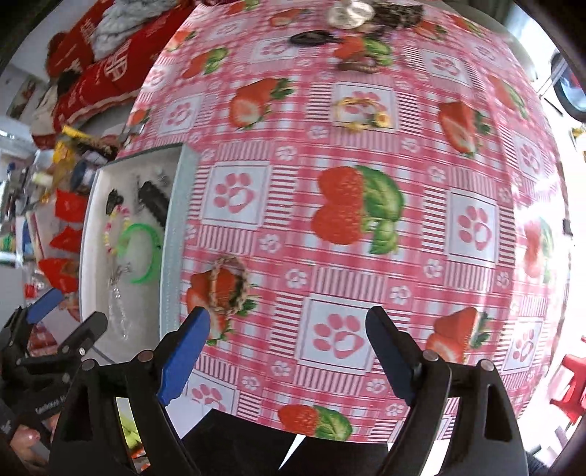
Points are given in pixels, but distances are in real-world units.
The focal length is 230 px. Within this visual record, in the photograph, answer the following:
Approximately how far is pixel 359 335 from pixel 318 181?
15.0 cm

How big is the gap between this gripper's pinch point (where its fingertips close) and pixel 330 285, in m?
0.079

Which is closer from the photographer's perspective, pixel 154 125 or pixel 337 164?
pixel 337 164

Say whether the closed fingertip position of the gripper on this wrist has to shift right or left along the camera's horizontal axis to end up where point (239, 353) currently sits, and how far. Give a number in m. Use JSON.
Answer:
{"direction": "left", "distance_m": 0.051}

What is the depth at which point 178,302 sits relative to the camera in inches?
9.02

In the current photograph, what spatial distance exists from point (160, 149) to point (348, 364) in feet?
1.034

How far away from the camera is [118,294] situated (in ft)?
0.829

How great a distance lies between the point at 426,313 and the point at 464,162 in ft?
0.538

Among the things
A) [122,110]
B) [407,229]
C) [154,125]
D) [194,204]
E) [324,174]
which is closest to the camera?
[407,229]

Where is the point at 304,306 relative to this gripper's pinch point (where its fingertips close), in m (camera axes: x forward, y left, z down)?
(0.073, -0.015, 0.016)

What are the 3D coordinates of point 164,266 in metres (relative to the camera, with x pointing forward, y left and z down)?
(0.203, 0.123, 0.017)

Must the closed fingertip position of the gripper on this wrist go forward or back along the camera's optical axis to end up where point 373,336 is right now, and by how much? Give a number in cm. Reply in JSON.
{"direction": "back", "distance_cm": 2.8}

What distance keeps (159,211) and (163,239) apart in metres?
0.035

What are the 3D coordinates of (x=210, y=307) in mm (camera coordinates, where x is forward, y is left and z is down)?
(223, 81, 61)

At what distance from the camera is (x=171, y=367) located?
0.069 meters

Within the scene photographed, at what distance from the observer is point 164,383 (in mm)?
60

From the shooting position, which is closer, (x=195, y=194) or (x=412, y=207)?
(x=412, y=207)

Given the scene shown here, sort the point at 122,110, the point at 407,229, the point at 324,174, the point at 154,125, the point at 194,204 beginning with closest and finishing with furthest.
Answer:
the point at 407,229, the point at 324,174, the point at 194,204, the point at 154,125, the point at 122,110

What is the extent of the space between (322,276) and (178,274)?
154mm

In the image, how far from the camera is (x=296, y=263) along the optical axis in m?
0.206

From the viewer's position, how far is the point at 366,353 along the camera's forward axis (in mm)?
186

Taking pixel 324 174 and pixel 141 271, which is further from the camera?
pixel 141 271

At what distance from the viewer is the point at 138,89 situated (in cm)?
86.6

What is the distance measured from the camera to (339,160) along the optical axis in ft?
0.669

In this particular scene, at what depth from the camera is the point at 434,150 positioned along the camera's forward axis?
0.182m

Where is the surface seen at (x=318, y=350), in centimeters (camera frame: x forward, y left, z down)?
(19.7, -2.9, 9.6)

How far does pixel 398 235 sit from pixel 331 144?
0.111 metres
